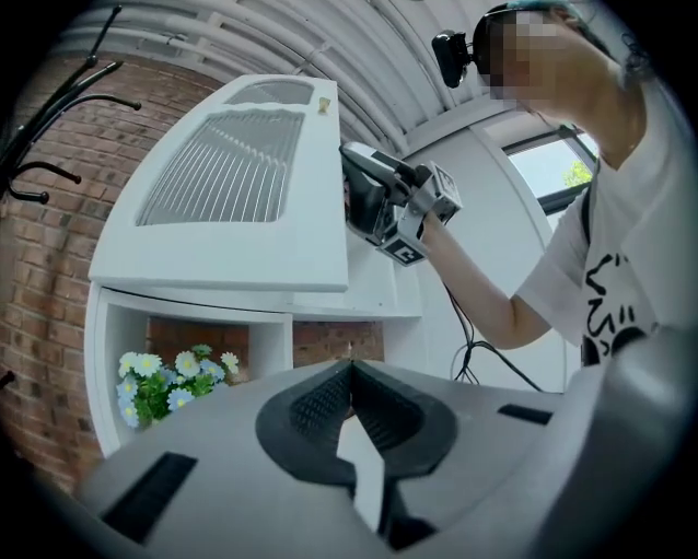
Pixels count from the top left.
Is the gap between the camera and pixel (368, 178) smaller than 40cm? yes
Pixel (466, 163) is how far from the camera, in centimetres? 97.5cm
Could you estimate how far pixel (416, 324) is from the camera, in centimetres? 78.7cm
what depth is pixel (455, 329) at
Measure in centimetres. 84.0cm
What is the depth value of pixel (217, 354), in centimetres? 36.8cm
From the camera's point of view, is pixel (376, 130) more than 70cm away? yes
